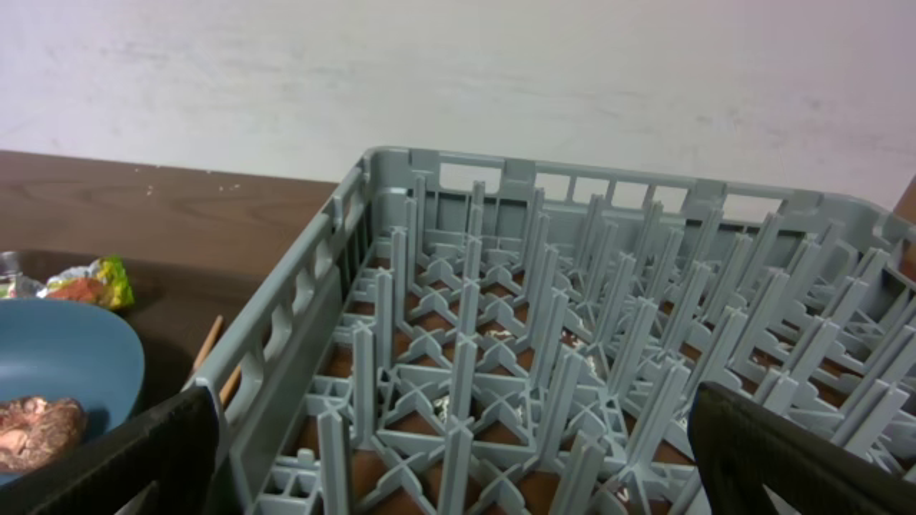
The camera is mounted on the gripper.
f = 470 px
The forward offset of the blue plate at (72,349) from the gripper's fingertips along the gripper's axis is 16.3 cm.
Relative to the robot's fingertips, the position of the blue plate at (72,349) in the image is higher.
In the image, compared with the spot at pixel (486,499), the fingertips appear higher.
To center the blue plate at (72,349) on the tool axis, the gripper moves 23.9 cm left and 10.2 cm down.
